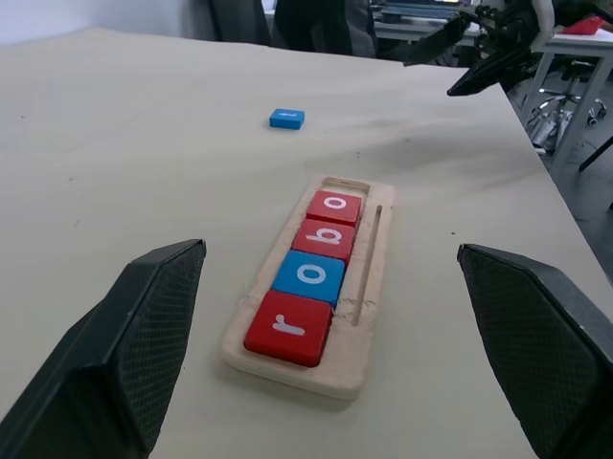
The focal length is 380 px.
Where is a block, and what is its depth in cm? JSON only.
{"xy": [288, 330], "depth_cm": 16.6}
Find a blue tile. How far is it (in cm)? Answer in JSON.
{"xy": [307, 274], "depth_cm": 19.9}
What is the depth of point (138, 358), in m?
0.064
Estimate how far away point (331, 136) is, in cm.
39.2
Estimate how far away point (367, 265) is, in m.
0.217
